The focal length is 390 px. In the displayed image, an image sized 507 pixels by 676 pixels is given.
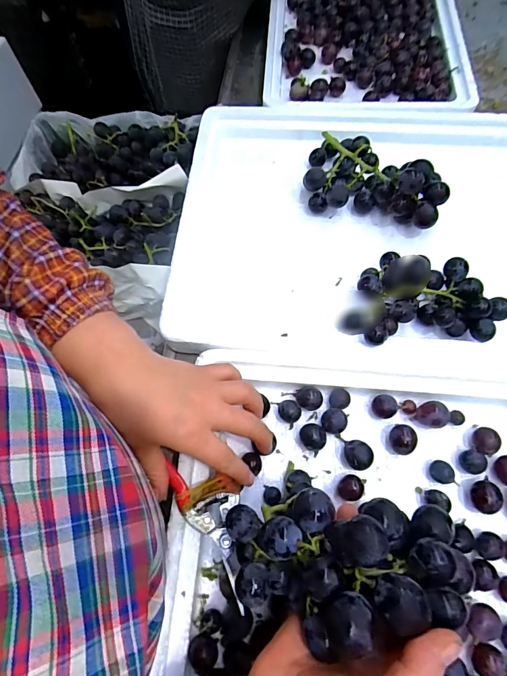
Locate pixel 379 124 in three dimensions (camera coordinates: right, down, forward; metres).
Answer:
(0.173, -0.292, 0.532)

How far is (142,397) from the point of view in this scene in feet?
0.962

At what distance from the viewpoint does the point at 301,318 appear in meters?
0.435

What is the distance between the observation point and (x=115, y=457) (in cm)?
21.5

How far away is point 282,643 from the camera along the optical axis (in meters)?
0.237

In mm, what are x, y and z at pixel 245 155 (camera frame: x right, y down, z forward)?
(-12, -259, 552)

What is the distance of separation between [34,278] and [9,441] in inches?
5.51

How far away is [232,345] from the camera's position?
410 mm

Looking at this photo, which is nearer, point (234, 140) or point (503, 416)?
point (503, 416)

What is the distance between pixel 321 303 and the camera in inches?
17.62

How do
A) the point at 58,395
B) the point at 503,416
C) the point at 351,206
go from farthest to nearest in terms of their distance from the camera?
the point at 351,206, the point at 503,416, the point at 58,395

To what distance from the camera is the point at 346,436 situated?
0.390m

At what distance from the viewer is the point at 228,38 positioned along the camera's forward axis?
0.678m

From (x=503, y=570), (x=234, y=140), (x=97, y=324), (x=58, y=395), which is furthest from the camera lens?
(x=234, y=140)

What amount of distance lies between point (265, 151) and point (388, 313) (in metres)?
0.304

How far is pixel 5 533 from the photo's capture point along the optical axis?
159mm

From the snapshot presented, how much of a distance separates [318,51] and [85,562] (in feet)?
2.504

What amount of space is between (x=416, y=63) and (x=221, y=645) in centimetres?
78.7

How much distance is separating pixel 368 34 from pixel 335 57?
0.205ft

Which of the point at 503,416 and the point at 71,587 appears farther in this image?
the point at 503,416

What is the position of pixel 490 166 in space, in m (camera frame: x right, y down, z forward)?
(0.332, -0.240, 0.543)

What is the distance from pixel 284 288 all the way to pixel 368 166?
185 millimetres

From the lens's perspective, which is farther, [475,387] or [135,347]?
[475,387]
